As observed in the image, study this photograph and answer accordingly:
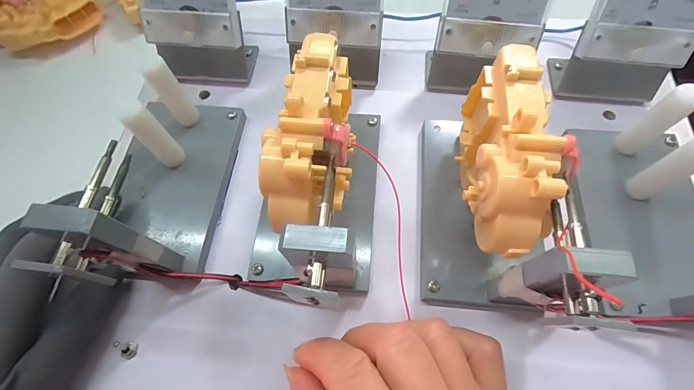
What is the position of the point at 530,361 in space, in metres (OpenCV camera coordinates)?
(0.098, 0.089, 0.179)

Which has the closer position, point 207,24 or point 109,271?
point 109,271

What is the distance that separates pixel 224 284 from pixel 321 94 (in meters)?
0.123

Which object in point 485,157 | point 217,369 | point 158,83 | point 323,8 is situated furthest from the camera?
point 323,8

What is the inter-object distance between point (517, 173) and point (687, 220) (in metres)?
0.148

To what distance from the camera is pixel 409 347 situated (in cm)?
14.3

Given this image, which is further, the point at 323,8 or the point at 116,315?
the point at 323,8

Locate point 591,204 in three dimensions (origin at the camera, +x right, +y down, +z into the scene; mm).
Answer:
(148, 6, 205)

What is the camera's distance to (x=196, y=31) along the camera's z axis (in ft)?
0.767

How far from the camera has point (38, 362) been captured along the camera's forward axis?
0.163 m

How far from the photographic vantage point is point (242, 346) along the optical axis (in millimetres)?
186

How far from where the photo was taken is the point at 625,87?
23.9 centimetres

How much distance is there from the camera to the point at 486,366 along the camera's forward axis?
154 mm

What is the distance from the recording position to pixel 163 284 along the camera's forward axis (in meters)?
0.202

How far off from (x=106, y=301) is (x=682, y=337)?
0.315 m

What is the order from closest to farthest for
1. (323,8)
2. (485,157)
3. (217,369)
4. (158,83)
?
(485,157) < (217,369) < (158,83) < (323,8)

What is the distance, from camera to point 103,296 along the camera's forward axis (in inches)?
7.30

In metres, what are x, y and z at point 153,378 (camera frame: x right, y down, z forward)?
(-0.102, 0.097, 0.180)

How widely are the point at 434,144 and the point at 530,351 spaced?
0.435 feet

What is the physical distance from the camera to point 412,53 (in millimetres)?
267

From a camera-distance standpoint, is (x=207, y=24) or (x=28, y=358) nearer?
(x=28, y=358)

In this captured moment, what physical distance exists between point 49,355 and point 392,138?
0.740ft

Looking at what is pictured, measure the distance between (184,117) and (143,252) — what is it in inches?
4.06
